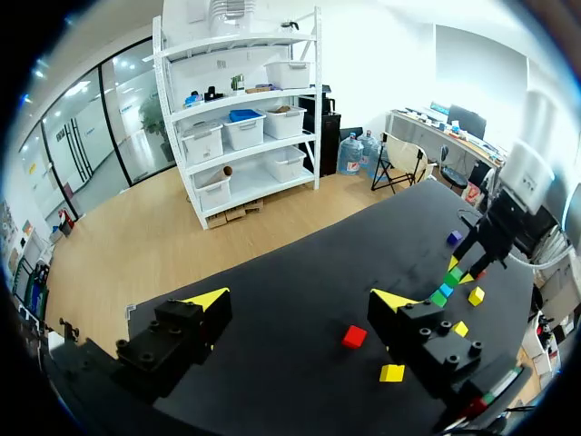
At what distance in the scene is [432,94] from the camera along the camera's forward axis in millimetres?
1826

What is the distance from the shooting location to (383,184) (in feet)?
6.263

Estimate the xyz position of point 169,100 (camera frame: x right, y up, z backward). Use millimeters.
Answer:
(-1036, 972, -1028)

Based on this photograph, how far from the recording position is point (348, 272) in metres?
0.387

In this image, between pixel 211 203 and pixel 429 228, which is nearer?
pixel 429 228

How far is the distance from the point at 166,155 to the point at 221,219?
194.8 cm

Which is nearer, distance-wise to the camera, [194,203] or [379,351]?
[379,351]

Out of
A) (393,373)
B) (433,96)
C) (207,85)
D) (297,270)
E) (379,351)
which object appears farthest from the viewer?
(433,96)

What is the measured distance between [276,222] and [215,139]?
798mm

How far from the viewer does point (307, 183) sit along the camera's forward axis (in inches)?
76.42

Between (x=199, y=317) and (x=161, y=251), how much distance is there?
166.9 cm

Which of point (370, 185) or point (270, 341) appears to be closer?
point (270, 341)

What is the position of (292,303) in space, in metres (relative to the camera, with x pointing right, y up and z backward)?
(-0.012, -0.154, -0.338)

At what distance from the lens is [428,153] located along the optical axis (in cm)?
232.8

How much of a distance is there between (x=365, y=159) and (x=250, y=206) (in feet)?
4.605

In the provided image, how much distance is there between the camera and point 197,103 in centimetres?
100.0

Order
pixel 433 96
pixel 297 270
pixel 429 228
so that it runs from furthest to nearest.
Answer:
pixel 433 96 → pixel 429 228 → pixel 297 270

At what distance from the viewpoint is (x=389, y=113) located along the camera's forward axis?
2141 mm

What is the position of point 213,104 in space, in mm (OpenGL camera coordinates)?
(-557, 765, -988)

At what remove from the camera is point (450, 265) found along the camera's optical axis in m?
0.277

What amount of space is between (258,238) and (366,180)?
4.373 ft

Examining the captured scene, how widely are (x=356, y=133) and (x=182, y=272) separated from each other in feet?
7.869

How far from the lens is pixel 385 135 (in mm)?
1447
